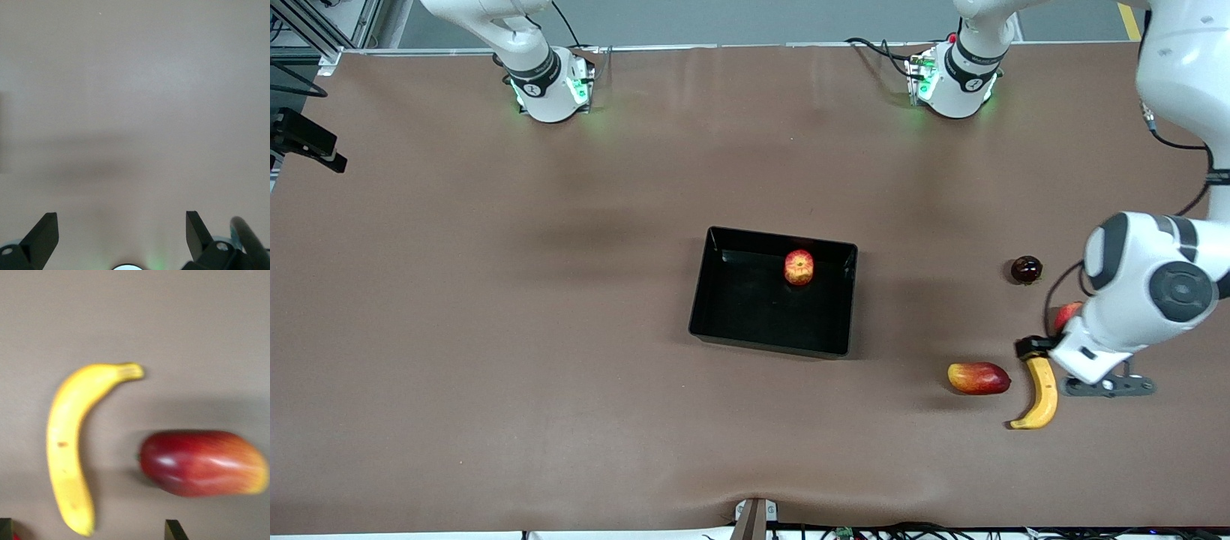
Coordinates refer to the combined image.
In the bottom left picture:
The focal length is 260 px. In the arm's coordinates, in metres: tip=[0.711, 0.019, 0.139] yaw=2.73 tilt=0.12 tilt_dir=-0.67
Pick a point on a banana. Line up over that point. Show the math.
Banana: pixel (67, 446)
Going straight down, the gripper lands at: (110, 482)
Gap right in the image ≈ -0.038 m
Gap up in the image ≈ 0.045 m
Image right, in the arm's axes = (cos(yaw), sin(yaw)) = (cos(2.73), sin(2.73)) = (-0.916, 0.400)
Image up, in the arm's axes = (-sin(yaw), cos(yaw)) = (-0.400, -0.916)
Move = gap right · image right + gap up · image up = -0.038 · (-0.916, 0.400) + 0.045 · (-0.400, -0.916) = (0.017, -0.056) m
New position = tip + move = (0.711, 0.019) + (0.017, -0.056) = (0.728, -0.037) m
Distance to move = √(0.017² + (-0.056)²) = 0.059 m
Lined up to begin with (within 0.02 m)? 0.059 ≥ 0.02, so no
